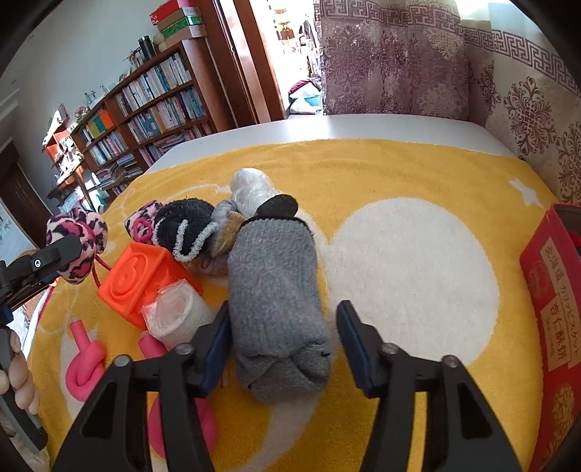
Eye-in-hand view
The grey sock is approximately 0.041 m in width.
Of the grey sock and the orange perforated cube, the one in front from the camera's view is the grey sock.
